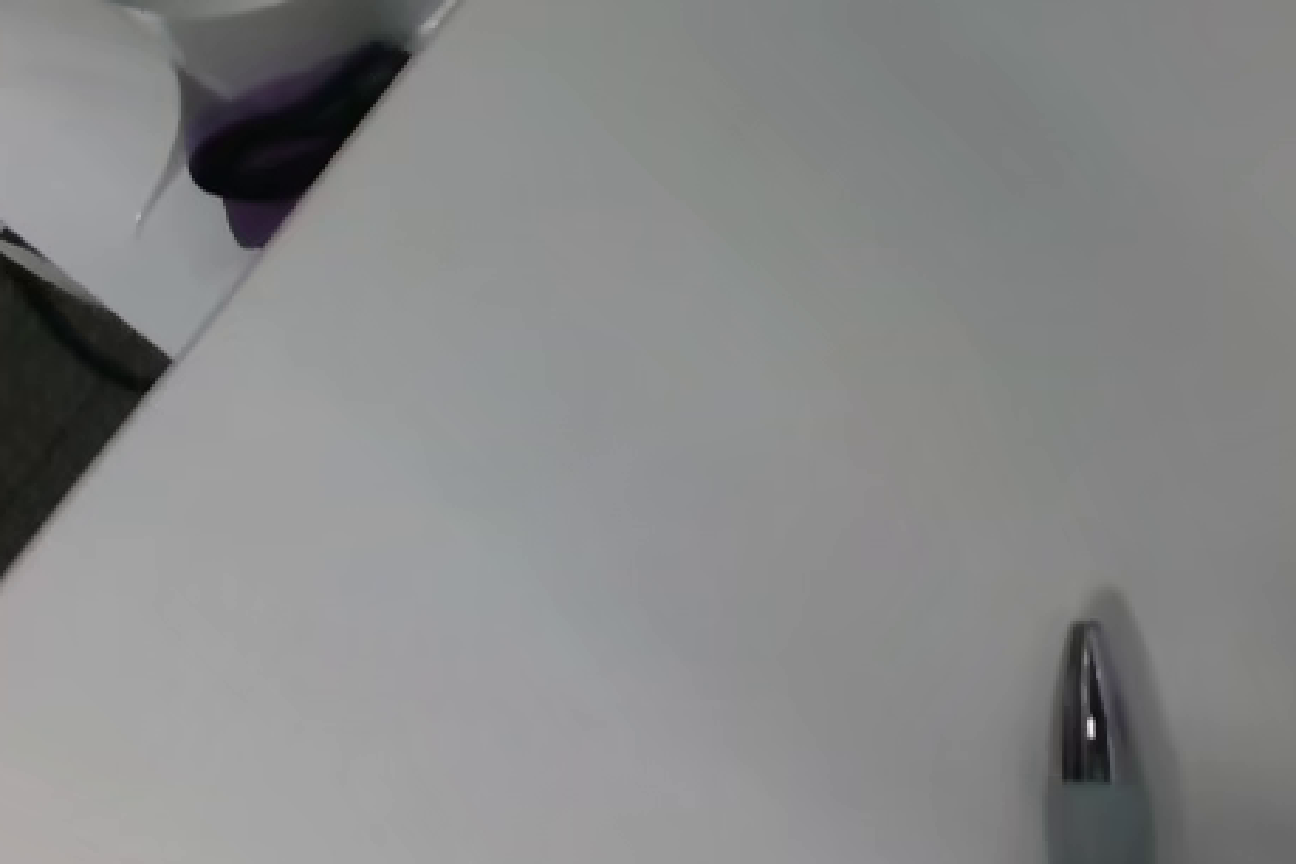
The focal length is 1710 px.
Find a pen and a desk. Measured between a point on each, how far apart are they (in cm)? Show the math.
Pen: at (1091, 797), depth: about 17.6 cm
Desk: at (856, 173), depth: about 19.6 cm
Offset across the image: about 7.0 cm
Depth offset = 19.6 - 17.6 = 2.0 cm
Distance = sqrt(offset across the image^2 + depth offset^2) = sqrt(7.0^2 + 2.0^2) = 7.3 cm
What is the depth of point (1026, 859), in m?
0.185
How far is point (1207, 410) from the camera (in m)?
0.189
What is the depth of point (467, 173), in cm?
20.1
